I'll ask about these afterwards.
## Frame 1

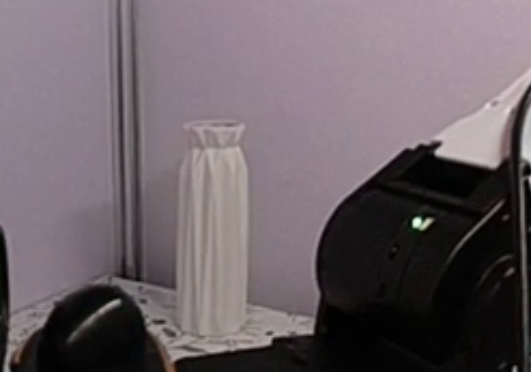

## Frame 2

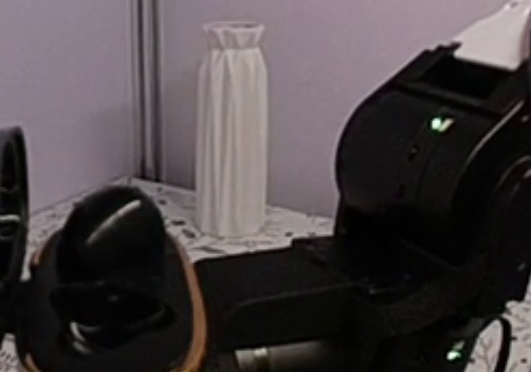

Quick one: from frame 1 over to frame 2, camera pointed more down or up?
down

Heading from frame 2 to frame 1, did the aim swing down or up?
up

